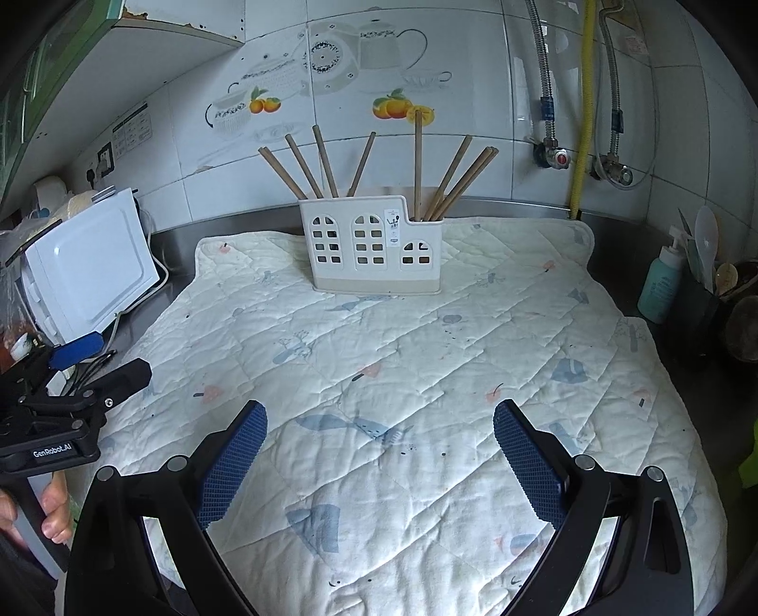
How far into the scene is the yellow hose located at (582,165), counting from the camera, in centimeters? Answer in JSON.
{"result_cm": 35}
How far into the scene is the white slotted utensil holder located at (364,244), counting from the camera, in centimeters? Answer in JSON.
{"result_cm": 38}
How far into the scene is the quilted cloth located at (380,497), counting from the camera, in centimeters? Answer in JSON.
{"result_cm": 18}
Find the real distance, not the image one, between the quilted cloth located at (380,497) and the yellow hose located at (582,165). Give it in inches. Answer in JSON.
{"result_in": 22}
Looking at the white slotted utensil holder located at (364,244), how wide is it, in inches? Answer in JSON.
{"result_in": 7}
